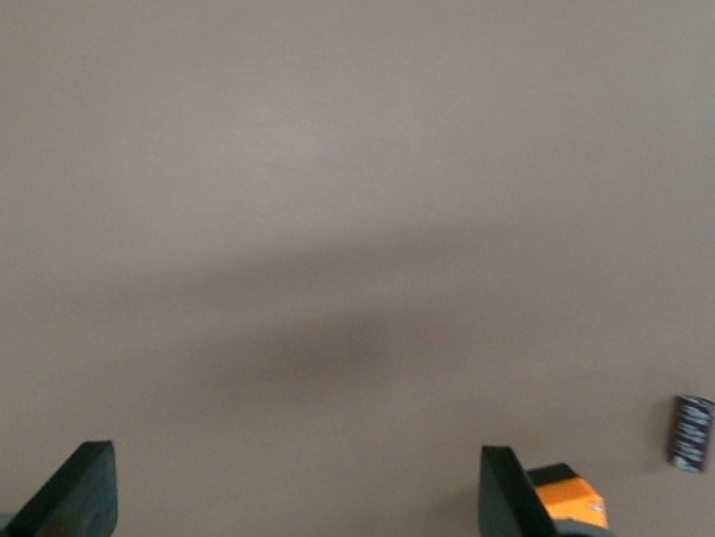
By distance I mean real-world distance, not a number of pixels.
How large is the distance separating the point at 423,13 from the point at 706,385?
16.43 inches

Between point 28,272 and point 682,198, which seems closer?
point 28,272

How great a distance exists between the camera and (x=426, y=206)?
0.528 meters

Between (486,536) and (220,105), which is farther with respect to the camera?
(220,105)

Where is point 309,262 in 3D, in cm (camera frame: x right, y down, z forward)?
(-4.1, -0.5, 52.6)

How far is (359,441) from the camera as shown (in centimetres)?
55.2

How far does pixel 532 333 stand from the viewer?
0.553m

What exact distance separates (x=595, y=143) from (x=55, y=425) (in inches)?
20.47

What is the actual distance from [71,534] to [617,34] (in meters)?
0.546

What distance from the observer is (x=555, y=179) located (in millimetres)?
535

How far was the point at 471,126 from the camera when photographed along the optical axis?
20.54 inches

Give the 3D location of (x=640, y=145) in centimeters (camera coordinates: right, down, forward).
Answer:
(24.5, -10.7, 53.7)

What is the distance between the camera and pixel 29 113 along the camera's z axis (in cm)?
48.9

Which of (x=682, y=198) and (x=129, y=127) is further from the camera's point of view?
(x=682, y=198)

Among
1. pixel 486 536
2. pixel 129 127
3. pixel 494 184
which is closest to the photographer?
pixel 486 536

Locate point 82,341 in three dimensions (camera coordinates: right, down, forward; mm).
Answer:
(-230, 61, 519)

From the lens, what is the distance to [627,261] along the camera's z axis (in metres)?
0.551

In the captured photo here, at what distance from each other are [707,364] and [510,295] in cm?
19.7

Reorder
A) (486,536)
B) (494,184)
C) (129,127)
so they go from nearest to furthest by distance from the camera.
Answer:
(486,536) → (129,127) → (494,184)

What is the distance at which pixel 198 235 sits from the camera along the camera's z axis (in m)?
0.515

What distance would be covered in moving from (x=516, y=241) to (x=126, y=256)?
0.331 metres

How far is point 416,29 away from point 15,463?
0.499 metres

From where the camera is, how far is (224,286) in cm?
52.3
